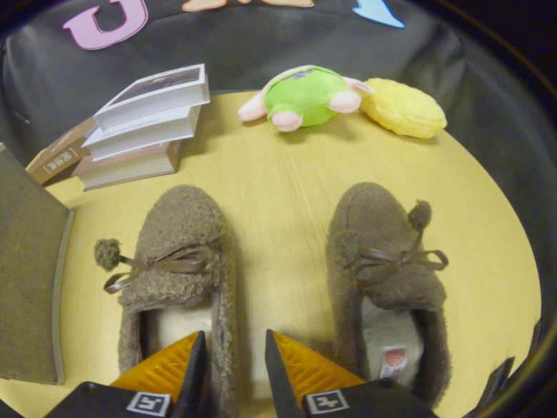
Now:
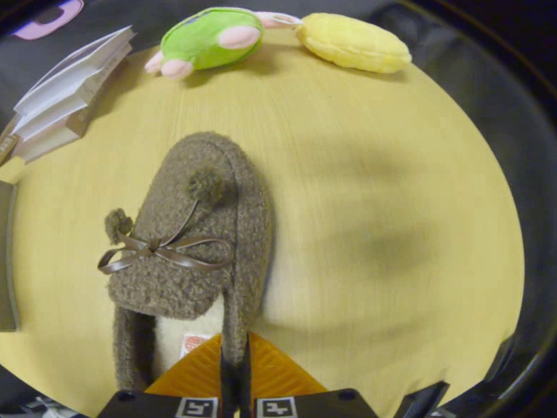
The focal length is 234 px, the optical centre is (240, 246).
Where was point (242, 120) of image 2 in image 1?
[353, 178]
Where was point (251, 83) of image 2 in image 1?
[341, 147]
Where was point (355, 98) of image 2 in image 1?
[416, 162]
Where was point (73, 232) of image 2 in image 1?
hidden
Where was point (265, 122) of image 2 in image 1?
[371, 181]
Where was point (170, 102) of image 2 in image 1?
[277, 154]
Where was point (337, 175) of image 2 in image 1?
[430, 221]
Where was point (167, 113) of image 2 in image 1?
[280, 163]
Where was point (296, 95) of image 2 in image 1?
[381, 160]
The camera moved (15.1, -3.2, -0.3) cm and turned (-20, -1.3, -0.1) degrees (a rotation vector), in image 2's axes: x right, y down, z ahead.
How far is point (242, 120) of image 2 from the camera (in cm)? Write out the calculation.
Match in image 1: (353, 178)
Lens distortion: too large to triangulate
Estimated depth ≈ 21.7 cm
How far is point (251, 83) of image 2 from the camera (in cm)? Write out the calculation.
Match in image 1: (341, 147)
Lens distortion: too large to triangulate
Estimated depth ≈ 22.8 cm
